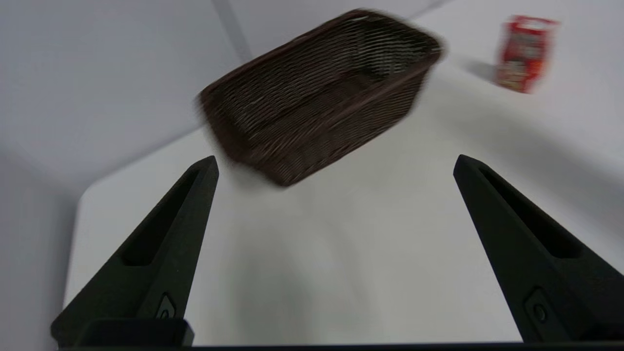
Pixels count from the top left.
Depth estimate for the basket at (317, 97), please. -> 53 centimetres
What is the real-world size of the basket at (317, 97) at its longest? -> 29 centimetres
Depth estimate for the milk at (523, 53), please. -> 39 centimetres
